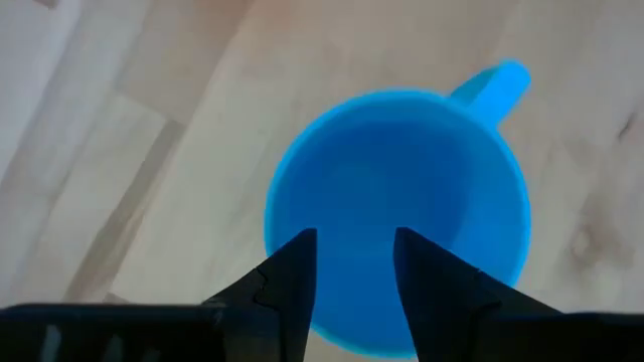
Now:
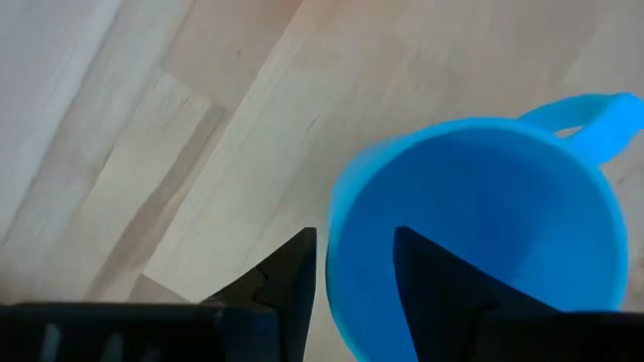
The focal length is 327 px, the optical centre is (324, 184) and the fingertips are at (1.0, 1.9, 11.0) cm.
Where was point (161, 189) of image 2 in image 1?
[122, 206]
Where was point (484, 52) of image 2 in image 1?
[411, 50]
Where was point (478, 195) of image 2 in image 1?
[413, 174]
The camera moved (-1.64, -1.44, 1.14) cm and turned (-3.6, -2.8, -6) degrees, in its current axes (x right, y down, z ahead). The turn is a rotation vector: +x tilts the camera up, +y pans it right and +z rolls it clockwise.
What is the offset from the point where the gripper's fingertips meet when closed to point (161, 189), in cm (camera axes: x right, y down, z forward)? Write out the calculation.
Same point in image 1: (122, 206)
Lens distortion: small
Corrected for the turn = (122, 206) rotated by (3.6, 2.8, 6) degrees = (143, 165)
Parallax in y = 165 - 189 = -24 px
Pixels from centre = 165 - 184 = -19 px
Depth = (focal length * move down - pixels from centre * move ahead) / parallax = (327 * (-1.44) - (-19) * 1.14) / (-24) = (-470.88 - (-21.66)) / (-24) = -449.22 / (-24) = 18.7 cm
Right of the camera = (x - centre x) * depth / focal length = (161 - 324) * 18.7 / 327 = -9.3 cm
Down from the camera = (y - centre y) * depth / focal length = (189 - 184) * 18.7 / 327 = 0.3 cm
From the fingertips = (right, down, depth) - fingertips = (-9.3, 0.3, 18.7) - (1.0, 1.9, 11.0) = (-10.3, -1.6, 7.7) cm
Between the fingers? no
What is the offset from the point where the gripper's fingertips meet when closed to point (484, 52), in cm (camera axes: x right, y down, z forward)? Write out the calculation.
Same point in image 1: (411, 50)
Lens distortion: small
Corrected for the turn = (411, 50) rotated by (3.6, 2.8, 6) degrees = (446, 34)
Parallax in x = 446 - 484 = -38 px
Pixels from centre = 446 - 324 = 122 px
Depth = (focal length * move right - pixels from centre * move ahead) / parallax = (327 * (-1.64) - 122 * 1.14) / (-38) = (-536.28 - 139.08) / (-38) = -675.36 / (-38) = 17.8 cm
Right of the camera = (x - centre x) * depth / focal length = (484 - 324) * 17.8 / 327 = 8.7 cm
Down from the camera = (y - centre y) * depth / focal length = (52 - 184) * 17.8 / 327 = -7.2 cm
From the fingertips = (right, down, depth) - fingertips = (8.7, -7.2, 17.8) - (1.0, 1.9, 11.0) = (7.7, -9.1, 6.8) cm
Between the fingers? no
